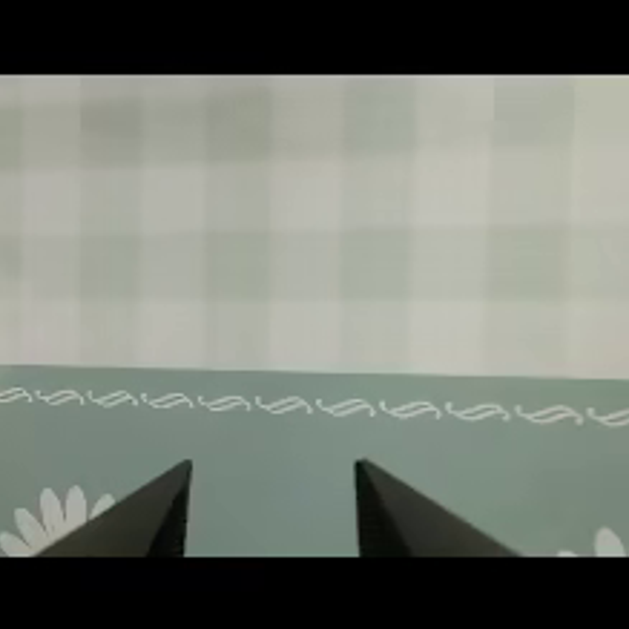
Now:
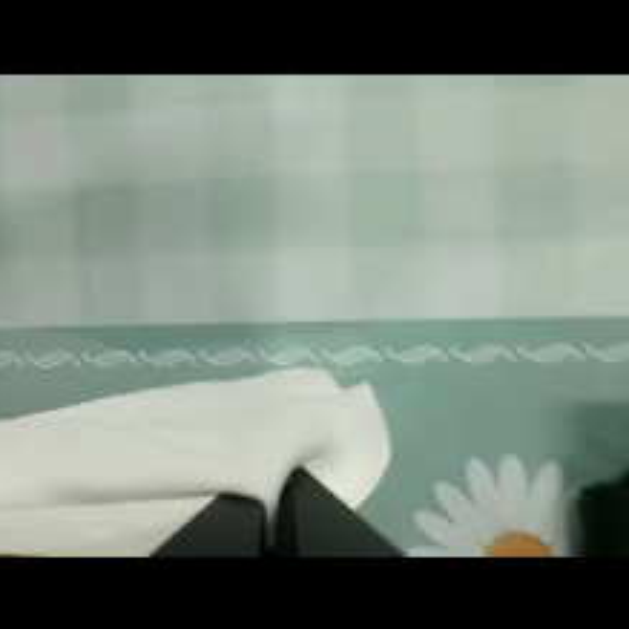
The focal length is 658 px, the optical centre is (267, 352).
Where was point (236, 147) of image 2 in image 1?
[369, 186]
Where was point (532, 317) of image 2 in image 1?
out of view
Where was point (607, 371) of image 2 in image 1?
out of view
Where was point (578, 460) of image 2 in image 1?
out of view
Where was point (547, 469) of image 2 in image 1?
out of view
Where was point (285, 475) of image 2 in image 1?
moved
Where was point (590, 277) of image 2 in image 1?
out of view
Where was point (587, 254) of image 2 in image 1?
out of view
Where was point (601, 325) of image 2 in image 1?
out of view
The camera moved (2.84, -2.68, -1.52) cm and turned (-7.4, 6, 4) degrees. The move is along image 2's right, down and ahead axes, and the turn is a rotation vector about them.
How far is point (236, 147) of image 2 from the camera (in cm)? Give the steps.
In image 1: (369, 186)
Lens distortion: small
Corrected for the turn = (369, 186) rotated by (7.4, -6, -4) degrees = (287, 90)
Disparity in y = 90 - 147 = -57 px
Pixels from centre = 90 - 352 = -262 px
Depth = (focal length * move down - pixels from centre * move ahead) / disparity = (658 * (-2.68) - (-262) * (-1.52)) / (-57) = (-1763.44 - 398.24) / (-57) = -2161.68 / (-57) = 37.9 cm
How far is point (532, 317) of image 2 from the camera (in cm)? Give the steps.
In image 1: out of view, so can't triangulate
Estimated depth ~ 35.5 cm
